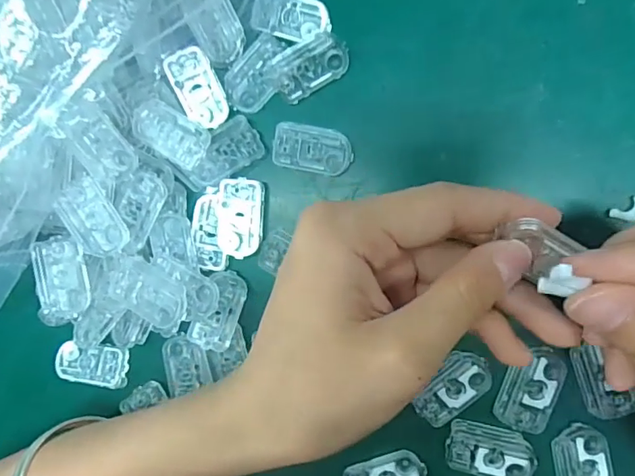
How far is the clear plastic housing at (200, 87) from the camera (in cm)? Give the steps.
Edges: (178, 50), (217, 127)
Physical size ≈ 4.0 cm
Size in pixels = √((217 − 178)² + (127 − 50)²) = 86 px
Focal length ≈ 500 px
Distance from the camera = focal length × physical size ÷ size in pixels = 500 × 4.0 ÷ 86 = 23.3 cm
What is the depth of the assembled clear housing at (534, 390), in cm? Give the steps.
Edges: (547, 347), (513, 429)
Physical size ≈ 3.9 cm
Size in pixels = √((547 − 513)² + (429 − 347)²) = 89 px
Distance from the camera = focal length × physical size ÷ size in pixels = 500 × 3.9 ÷ 89 = 21.9 cm
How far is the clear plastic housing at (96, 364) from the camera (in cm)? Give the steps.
Edges: (55, 357), (128, 370)
Physical size ≈ 3.8 cm
Size in pixels = √((128 − 55)² + (370 − 357)²) = 74 px
Distance from the camera = focal length × physical size ÷ size in pixels = 500 × 3.8 ÷ 74 = 25.7 cm
